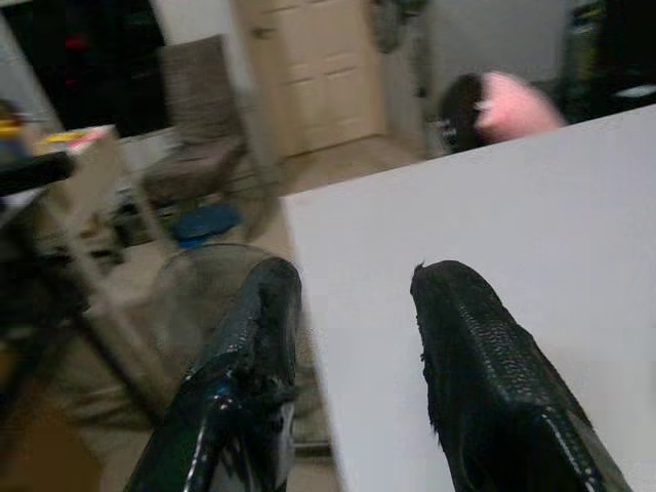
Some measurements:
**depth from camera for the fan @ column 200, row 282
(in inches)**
Depth: 35 in.

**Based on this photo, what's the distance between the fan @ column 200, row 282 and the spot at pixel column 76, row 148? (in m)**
Best guess: 0.53 m.

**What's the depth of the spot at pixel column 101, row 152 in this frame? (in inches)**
It's 46 in away.

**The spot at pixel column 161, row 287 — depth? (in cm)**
Maybe 90 cm.

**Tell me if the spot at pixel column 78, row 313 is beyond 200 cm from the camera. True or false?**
False.

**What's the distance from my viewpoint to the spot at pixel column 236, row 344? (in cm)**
Approximately 7 cm.

